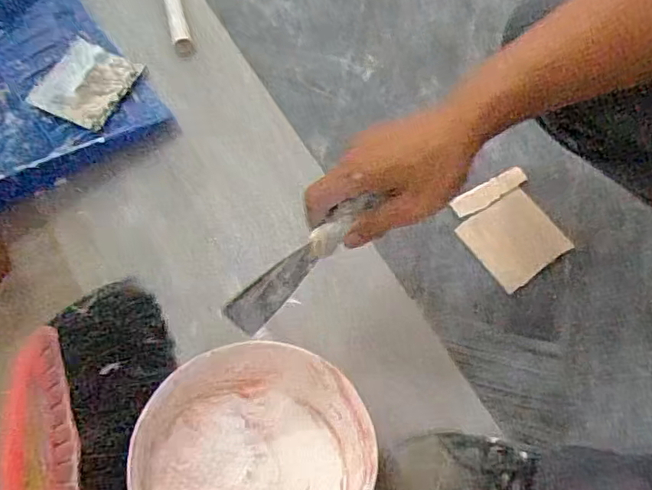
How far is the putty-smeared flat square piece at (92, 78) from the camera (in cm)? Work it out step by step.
Edges: (26, 100), (144, 66)
Real size: about 15.2 cm
Size in pixels = sqrt((144 - 26)^2 + (100 - 66)^2) = 123 px
Focal length: about 550 px
Depth = focal length * real size / size in pixels = 550 * 15.2 / 123 = 68.0 cm
